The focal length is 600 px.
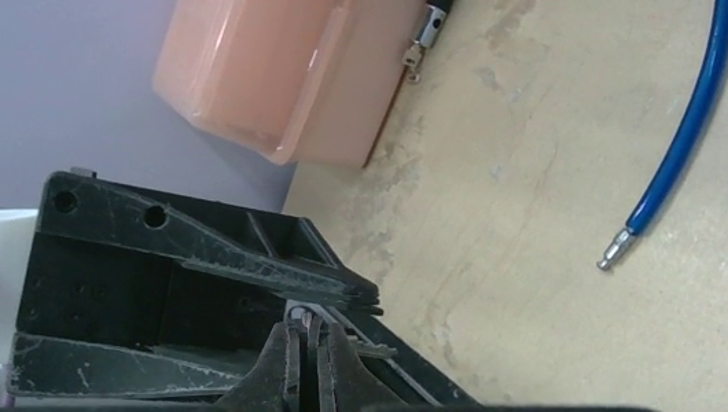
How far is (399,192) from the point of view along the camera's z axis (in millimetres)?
630

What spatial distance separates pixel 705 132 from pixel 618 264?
102 millimetres

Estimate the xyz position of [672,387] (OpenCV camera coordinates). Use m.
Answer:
(0.190, 0.113, 0.382)

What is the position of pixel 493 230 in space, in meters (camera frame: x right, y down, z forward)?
(0.109, 0.020, 0.519)

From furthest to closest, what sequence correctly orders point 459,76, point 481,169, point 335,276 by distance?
point 459,76
point 481,169
point 335,276

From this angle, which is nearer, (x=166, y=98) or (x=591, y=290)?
(x=591, y=290)

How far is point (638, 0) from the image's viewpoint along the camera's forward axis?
0.46m

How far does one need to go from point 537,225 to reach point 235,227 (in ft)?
1.04

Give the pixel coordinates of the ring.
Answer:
(304, 315)

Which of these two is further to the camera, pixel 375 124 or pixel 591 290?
pixel 375 124

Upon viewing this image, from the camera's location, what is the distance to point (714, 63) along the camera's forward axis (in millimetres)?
395

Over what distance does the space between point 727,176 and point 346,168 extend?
0.41 meters

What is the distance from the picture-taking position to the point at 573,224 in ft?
1.51

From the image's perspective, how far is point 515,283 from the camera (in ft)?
1.61

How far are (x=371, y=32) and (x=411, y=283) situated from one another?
0.25 meters

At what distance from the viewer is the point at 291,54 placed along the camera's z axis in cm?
57.1

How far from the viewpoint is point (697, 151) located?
1.312 feet

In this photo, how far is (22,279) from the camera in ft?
0.66
